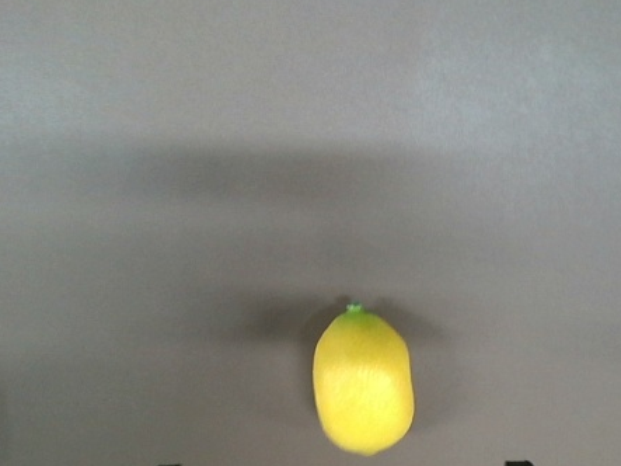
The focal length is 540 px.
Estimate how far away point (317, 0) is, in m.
0.31
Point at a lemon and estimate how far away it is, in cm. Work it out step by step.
Location: (360, 360)
Opposite edges: (352, 303), (371, 454)
Apparent span = sqrt((371 - 352)^2 + (454 - 303)^2) = 152 px
Real span ≈ 8.8 cm
Distance = focal length * real span / apparent span = 540 * 8.8 / 152 = 31.3 cm
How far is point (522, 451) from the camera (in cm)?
37.0
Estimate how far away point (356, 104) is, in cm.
32.2
